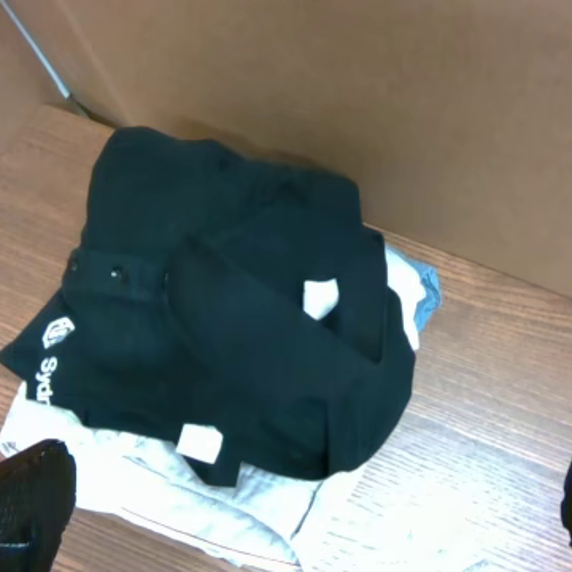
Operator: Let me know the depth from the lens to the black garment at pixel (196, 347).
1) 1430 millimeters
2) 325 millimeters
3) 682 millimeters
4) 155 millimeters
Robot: 2)
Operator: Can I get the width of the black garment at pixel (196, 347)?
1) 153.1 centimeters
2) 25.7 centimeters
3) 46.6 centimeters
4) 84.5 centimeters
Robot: 2)
